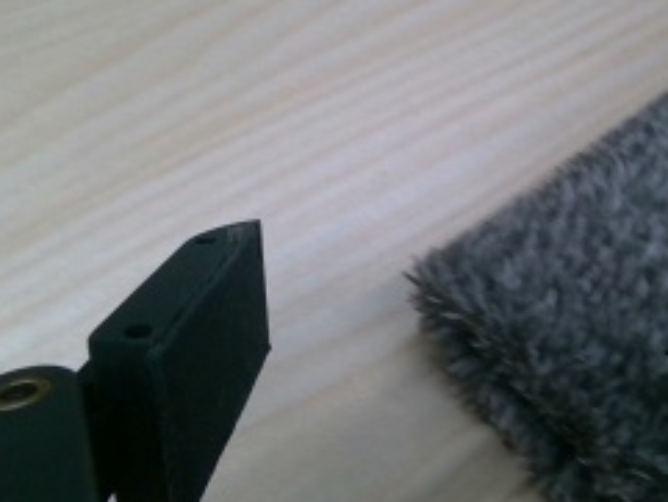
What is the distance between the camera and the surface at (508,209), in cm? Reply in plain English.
The surface at (508,209) is at a depth of 14.9 cm.
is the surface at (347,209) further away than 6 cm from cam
yes
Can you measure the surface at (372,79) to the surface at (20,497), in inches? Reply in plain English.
A string stretched from the surface at (372,79) to the surface at (20,497) would measure 5.9 in.
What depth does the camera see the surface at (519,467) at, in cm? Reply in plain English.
The surface at (519,467) is at a depth of 12.6 cm.
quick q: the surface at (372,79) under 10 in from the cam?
yes
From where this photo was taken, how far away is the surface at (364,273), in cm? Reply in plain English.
The camera is separated from the surface at (364,273) by 14.8 cm.
